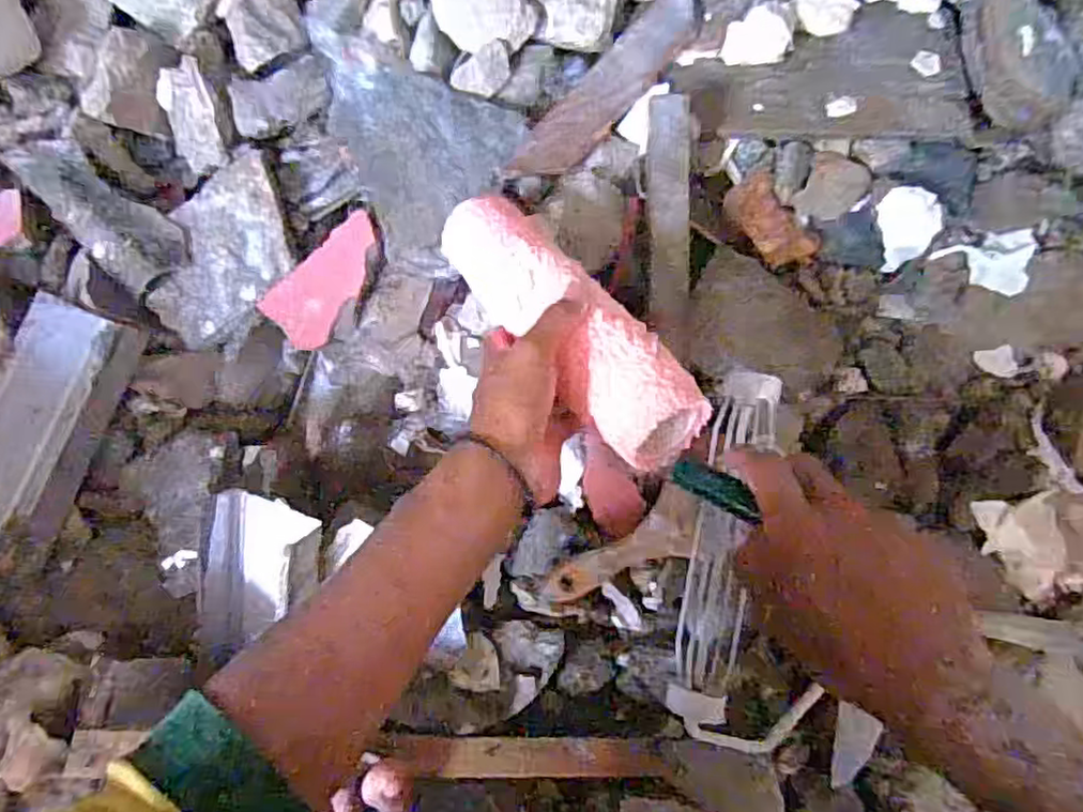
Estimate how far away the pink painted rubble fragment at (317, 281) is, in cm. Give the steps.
Endpoints: (264, 318), (370, 215)
Real span ≈ 11.3 cm
Span in the image = √((370 - 264)² + (318 - 215)²) = 148 px
Focal length ≈ 710 px
Distance = focal length × real span / span in the image = 710 × 11.3 / 148 = 54.2 cm
